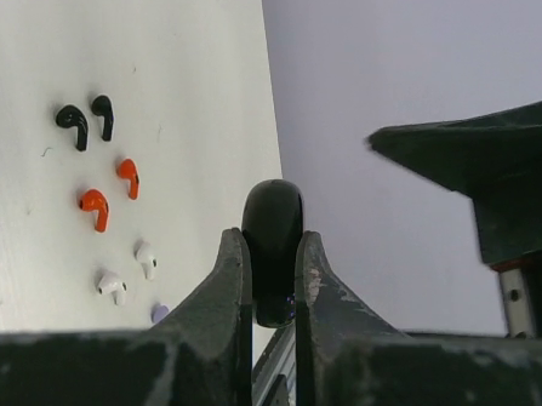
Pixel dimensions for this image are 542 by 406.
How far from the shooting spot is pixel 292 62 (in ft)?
2.604

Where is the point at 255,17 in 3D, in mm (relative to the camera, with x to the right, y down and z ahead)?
(-23, -275, 687)

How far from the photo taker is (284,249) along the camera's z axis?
0.139 m

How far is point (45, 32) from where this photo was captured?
0.290 meters

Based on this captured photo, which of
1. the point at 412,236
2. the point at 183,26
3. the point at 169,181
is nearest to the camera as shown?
the point at 169,181

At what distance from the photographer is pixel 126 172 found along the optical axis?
354 millimetres

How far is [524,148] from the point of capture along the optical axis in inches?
8.08

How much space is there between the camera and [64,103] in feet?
0.998

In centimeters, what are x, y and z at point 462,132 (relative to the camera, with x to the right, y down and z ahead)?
(8.3, -3.1, 20.1)

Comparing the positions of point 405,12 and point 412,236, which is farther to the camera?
point 412,236

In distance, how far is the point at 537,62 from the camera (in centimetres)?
68.2

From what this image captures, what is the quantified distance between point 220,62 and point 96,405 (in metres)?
0.554

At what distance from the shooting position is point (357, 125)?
786 mm

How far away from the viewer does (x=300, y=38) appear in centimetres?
78.1

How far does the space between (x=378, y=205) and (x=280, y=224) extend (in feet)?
2.257

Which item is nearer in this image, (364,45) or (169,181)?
(169,181)

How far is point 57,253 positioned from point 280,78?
0.587 meters

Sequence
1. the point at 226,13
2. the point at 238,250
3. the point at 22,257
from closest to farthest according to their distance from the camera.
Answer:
the point at 238,250 < the point at 22,257 < the point at 226,13

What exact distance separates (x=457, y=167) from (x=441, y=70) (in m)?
0.570

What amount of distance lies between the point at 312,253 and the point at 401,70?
0.695m

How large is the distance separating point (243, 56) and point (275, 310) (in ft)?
1.778

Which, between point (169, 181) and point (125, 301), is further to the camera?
point (169, 181)

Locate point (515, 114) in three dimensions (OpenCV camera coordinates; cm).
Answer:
(10.7, -3.9, 20.2)
